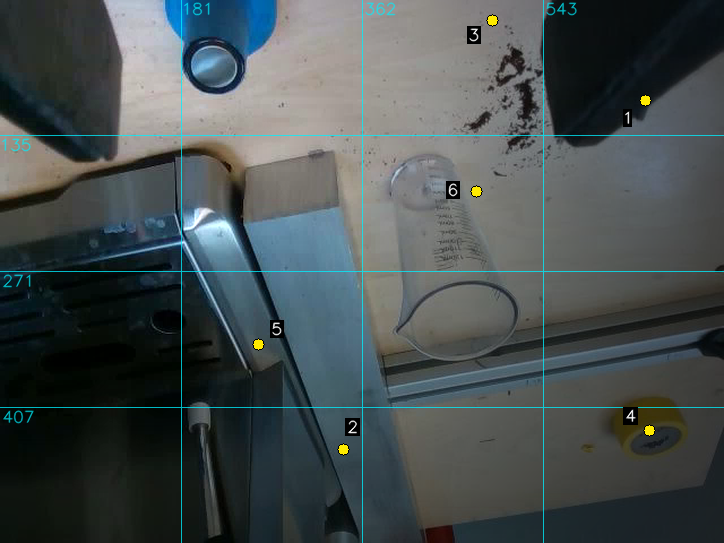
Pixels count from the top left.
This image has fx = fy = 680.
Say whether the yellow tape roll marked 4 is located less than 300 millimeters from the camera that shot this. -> nope
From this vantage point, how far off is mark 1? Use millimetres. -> 100 millimeters
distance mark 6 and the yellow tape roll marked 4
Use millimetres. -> 289 millimeters
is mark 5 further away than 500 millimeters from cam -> nope
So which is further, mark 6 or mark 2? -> mark 2
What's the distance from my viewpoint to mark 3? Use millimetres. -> 344 millimeters
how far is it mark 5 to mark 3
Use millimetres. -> 223 millimeters
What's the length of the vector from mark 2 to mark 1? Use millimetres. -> 439 millimeters
